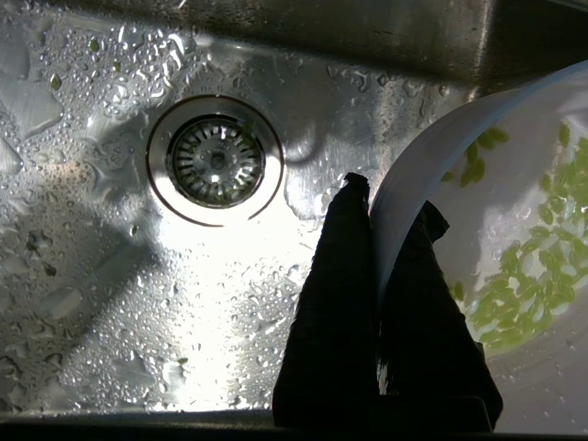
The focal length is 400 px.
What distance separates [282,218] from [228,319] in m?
0.118

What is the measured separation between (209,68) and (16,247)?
22.8cm

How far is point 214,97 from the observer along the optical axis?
347mm

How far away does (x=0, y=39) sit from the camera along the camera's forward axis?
0.320 meters

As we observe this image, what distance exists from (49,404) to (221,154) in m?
0.303

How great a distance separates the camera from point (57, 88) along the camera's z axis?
33.4 cm

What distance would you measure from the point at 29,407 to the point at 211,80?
361 millimetres

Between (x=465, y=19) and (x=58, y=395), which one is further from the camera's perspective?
(x=58, y=395)

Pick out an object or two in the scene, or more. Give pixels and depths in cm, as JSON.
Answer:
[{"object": "drain strainer", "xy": [215, 161], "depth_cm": 36.3}]

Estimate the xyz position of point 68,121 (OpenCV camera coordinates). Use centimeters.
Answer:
(-18.3, -8.0, 34.2)

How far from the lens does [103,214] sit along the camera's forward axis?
0.367 metres

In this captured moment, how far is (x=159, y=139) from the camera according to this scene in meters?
0.353

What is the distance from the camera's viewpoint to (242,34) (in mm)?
333

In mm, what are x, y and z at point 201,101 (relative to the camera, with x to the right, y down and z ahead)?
(-77, -101, 347)

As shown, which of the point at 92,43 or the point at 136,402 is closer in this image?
the point at 92,43

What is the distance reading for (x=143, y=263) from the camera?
382mm

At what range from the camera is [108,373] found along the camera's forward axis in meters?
0.410
